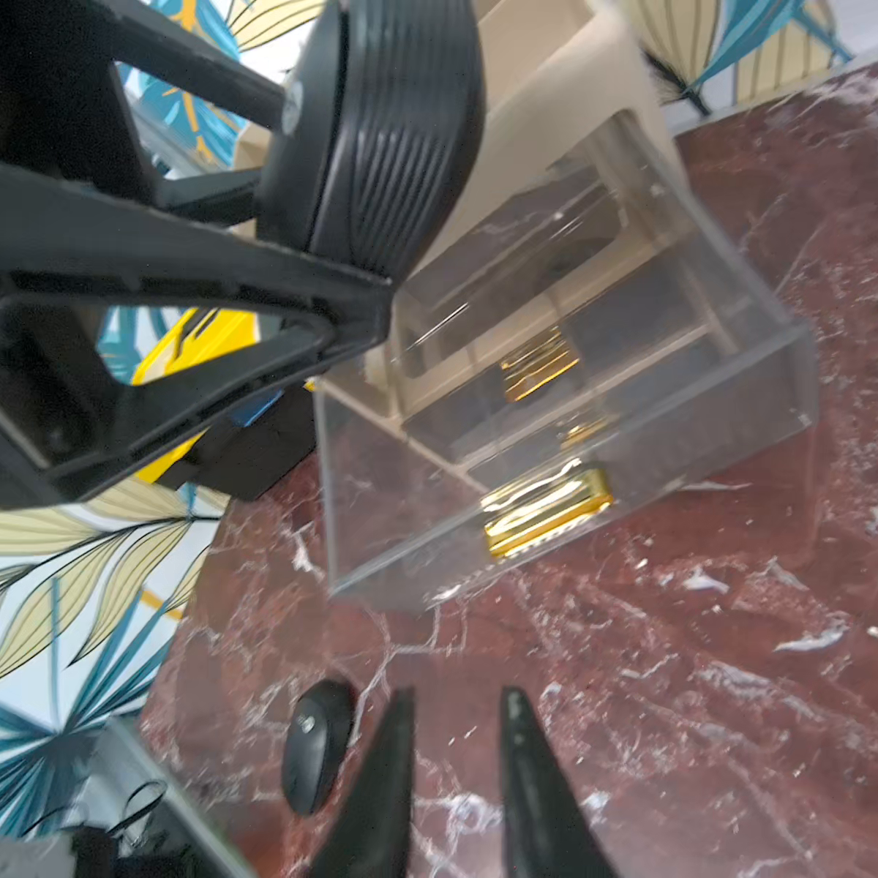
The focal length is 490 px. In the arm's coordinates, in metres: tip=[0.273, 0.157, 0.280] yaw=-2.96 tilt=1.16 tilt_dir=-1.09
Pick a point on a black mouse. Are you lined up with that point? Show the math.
Black mouse: pixel (323, 718)
Going straight down, the gripper lands at: (457, 712)
Offset right in the picture: about -0.304 m
Offset up in the picture: about 0.040 m
Picture right, in the arm's axes = (cos(yaw), sin(yaw)) = (cos(-2.96), sin(-2.96)) = (-0.984, -0.181)
Picture up, in the arm's axes = (-sin(yaw), cos(yaw)) = (0.181, -0.984)
Move = offset right * picture right + offset up * picture up = -0.304 * (-0.984, -0.181) + 0.040 * (0.181, -0.984) = (0.306, 0.016) m
New position = tip + move = (0.273, 0.157) + (0.306, 0.016) = (0.579, 0.173) m
Distance to move = sqrt(0.306^2 + 0.016^2) = 0.306 m
Lined up (within 0.02 m)? 0.306 >= 0.02, so no
